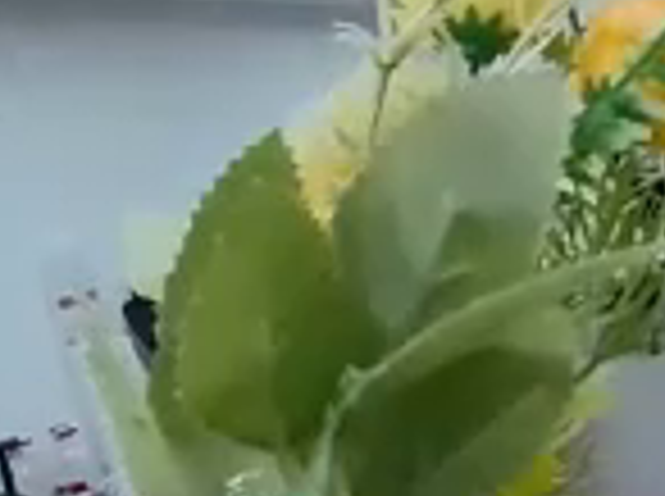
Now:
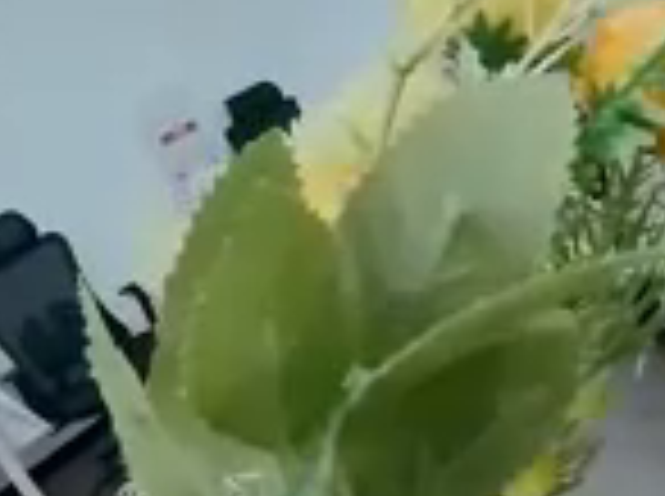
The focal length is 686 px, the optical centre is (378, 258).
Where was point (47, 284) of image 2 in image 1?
out of view
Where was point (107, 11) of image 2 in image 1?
[36, 168]
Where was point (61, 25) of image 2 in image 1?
out of view
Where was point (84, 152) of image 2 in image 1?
out of view
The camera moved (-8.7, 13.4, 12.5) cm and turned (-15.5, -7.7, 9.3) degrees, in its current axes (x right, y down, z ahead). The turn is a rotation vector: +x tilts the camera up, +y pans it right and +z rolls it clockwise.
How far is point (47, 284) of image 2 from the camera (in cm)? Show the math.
In image 1: out of view, so can't triangulate
Depth: about 262.9 cm
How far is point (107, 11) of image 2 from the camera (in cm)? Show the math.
In image 1: (36, 168)
Lens distortion: too large to triangulate
Depth: about 340.5 cm
